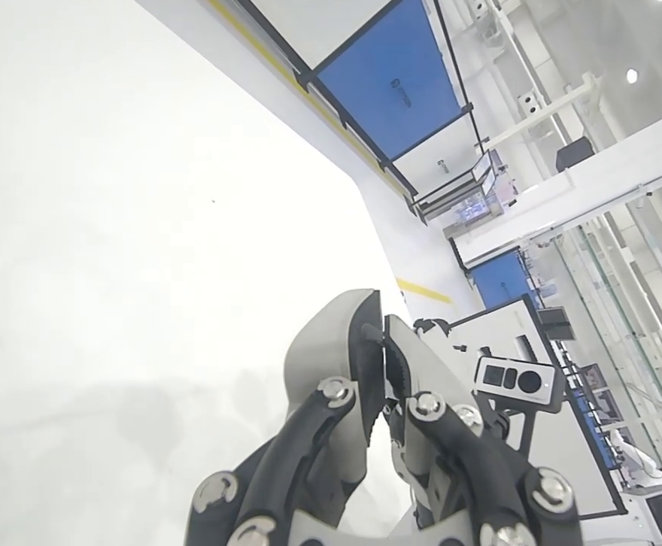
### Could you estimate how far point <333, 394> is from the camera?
roughly 9.5 cm

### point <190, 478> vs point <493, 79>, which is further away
point <493, 79>

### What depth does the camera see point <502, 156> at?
roughly 403.0 cm

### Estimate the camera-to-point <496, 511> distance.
roughly 5.9 cm

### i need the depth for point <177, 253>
roughly 29.0 cm

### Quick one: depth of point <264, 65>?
roughly 217.0 cm

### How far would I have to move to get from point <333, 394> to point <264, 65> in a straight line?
roughly 242.7 cm

